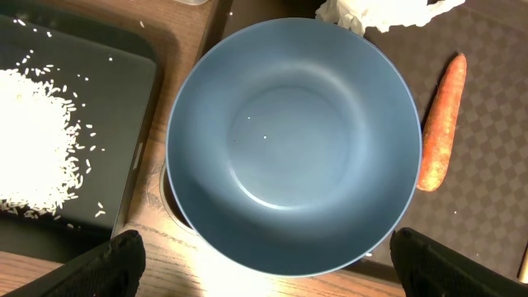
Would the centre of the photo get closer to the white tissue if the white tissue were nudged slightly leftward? yes
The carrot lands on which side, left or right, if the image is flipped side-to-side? left
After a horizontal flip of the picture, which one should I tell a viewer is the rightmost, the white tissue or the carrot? the white tissue
